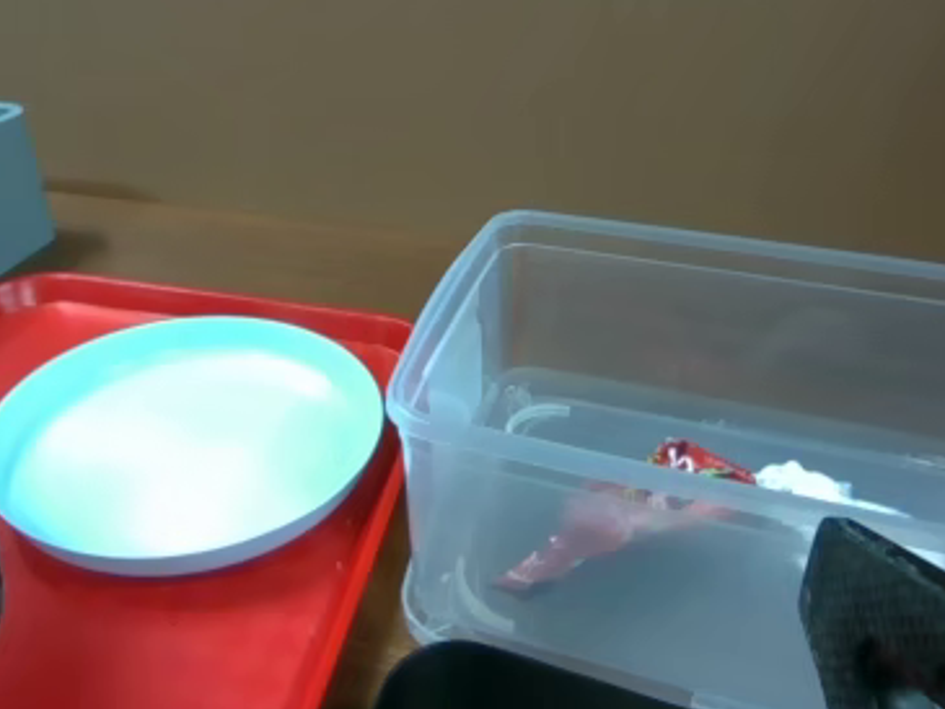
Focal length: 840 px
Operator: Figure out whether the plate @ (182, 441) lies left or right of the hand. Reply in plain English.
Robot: Measured against the claw, the plate @ (182, 441) lies left.
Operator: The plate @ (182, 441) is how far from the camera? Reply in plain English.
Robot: Measured from the camera, the plate @ (182, 441) is 403 mm away.
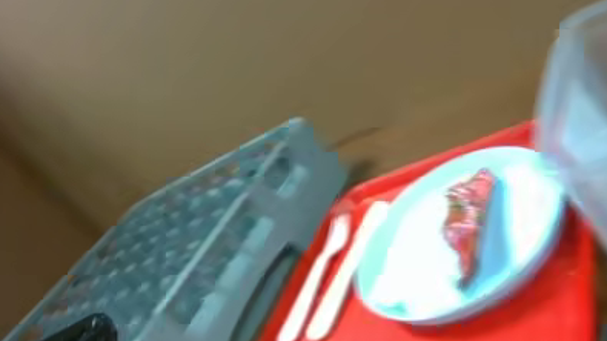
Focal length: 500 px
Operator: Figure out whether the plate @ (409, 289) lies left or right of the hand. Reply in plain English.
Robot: Measured against the claw, the plate @ (409, 289) lies right.
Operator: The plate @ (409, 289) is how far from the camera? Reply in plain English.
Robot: Measured from the camera, the plate @ (409, 289) is 396 mm away.
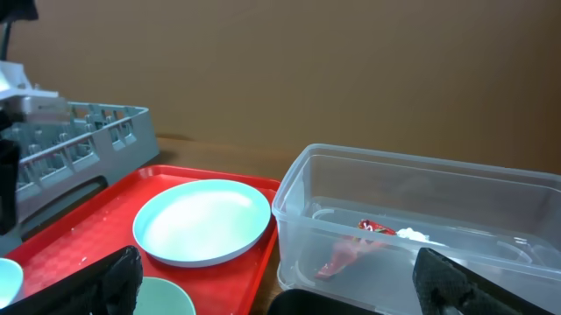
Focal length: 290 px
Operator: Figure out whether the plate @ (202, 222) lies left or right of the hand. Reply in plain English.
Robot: Measured against the claw, the plate @ (202, 222) lies left.
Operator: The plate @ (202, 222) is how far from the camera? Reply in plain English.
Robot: Measured from the camera, the plate @ (202, 222) is 400 mm away.
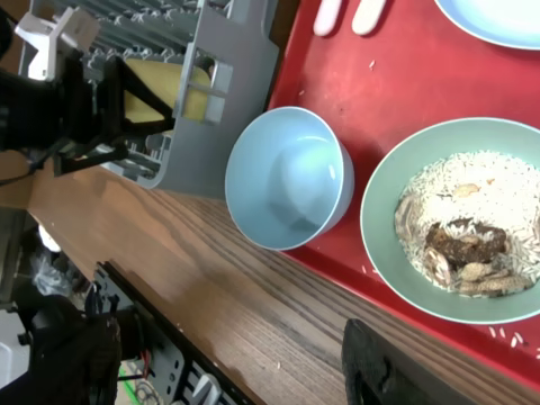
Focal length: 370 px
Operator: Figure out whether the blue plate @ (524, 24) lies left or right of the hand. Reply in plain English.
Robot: Measured against the claw, the blue plate @ (524, 24) lies right.
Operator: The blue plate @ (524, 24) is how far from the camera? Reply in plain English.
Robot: Measured from the camera, the blue plate @ (524, 24) is 233 mm away.
